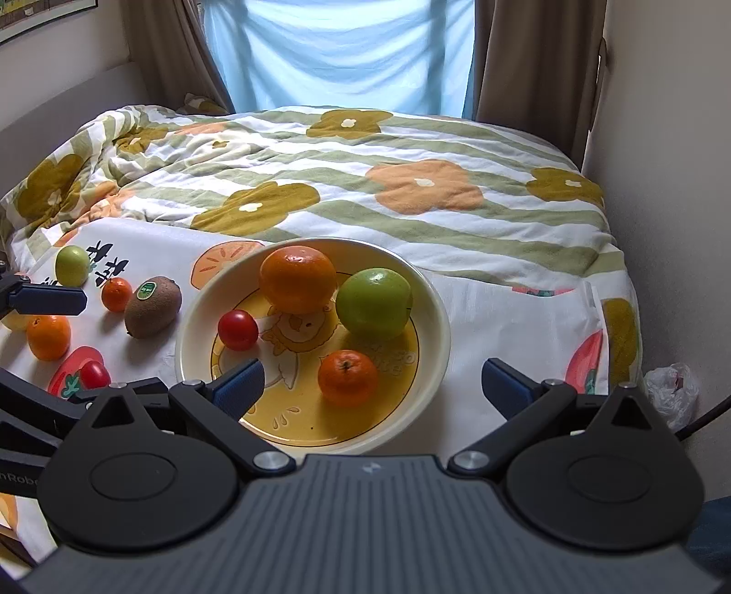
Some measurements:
- pixel 341,35 z distance from camera: 48.1 inches
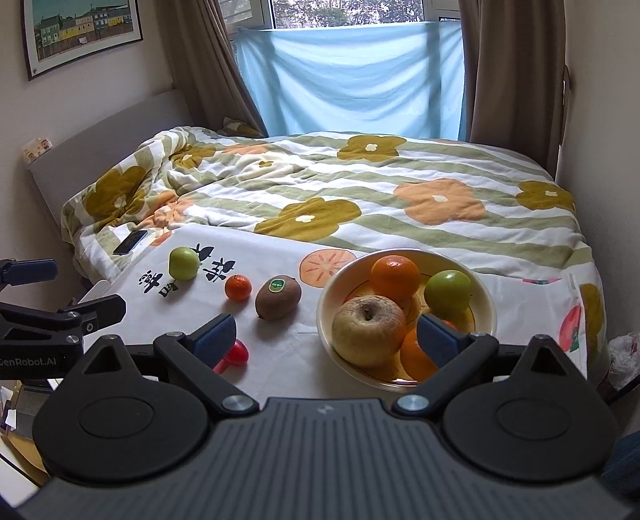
- pixel 523,124 z distance from camera: 43.5 inches
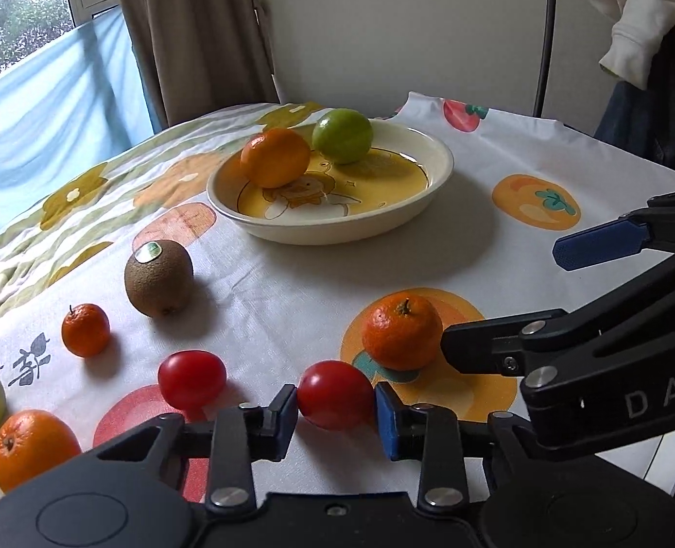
- pixel 376,189 z distance from camera: 11.6 inches
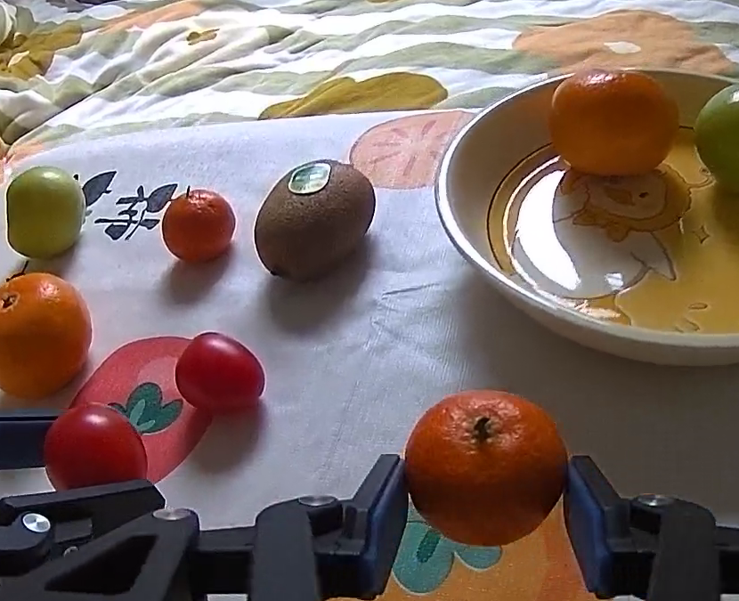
- pixel 170,456 z distance from camera: 9.6 inches
